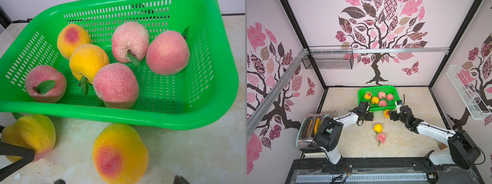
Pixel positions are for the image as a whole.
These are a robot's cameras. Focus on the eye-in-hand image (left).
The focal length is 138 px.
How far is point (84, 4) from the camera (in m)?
0.306
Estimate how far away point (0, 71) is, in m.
0.255
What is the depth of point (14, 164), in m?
0.187
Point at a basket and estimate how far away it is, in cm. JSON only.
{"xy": [118, 118], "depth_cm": 15.5}
